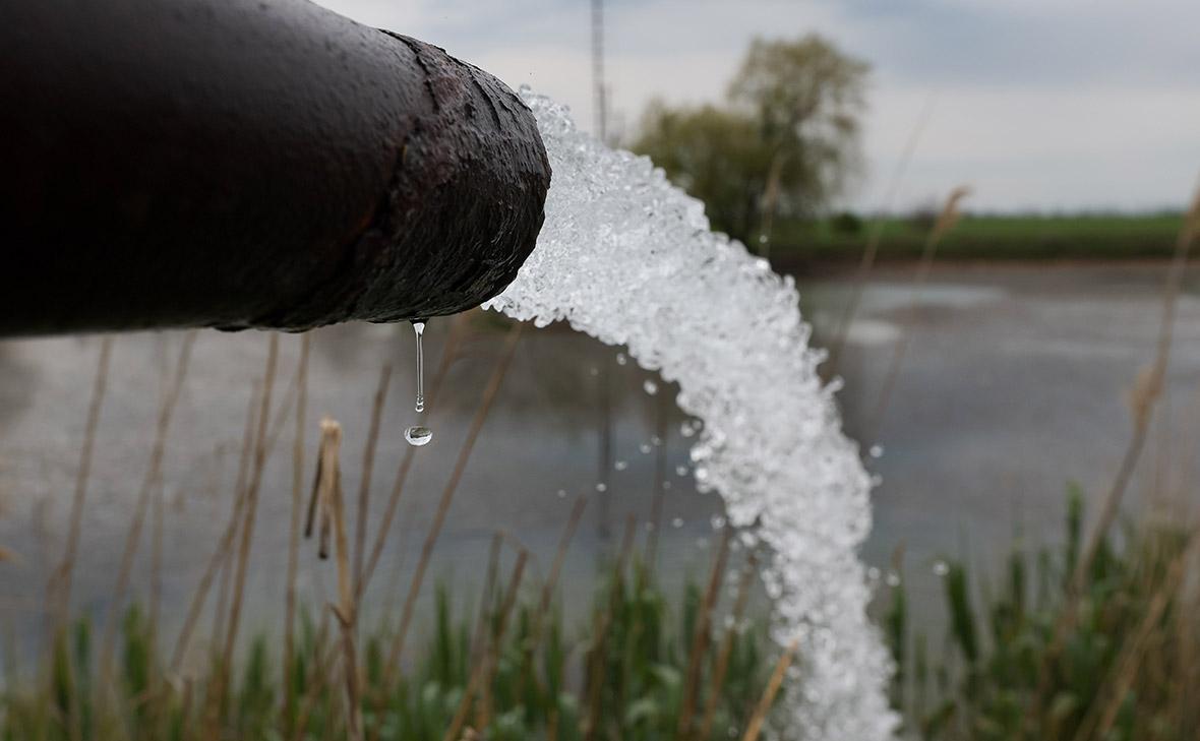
1. Give the 3D distance separating the hanging water drop located at x=419, y=407 and the water splash located at x=735, y=397.
[1] 40 centimetres [2] 74 centimetres
1
2. Compute the depth of the hanging water drop located at x=419, y=407 in camera coordinates.
[1] 46 centimetres [2] 85 centimetres
2
3. I'd like the distance from the camera to the water splash located at x=735, y=397.
[1] 38 centimetres [2] 121 centimetres [3] 215 centimetres [4] 68 centimetres
2
4. how long is the hanging water drop located at x=419, y=407
[1] 4 centimetres [2] 3 centimetres [3] 2 centimetres [4] 6 centimetres
4
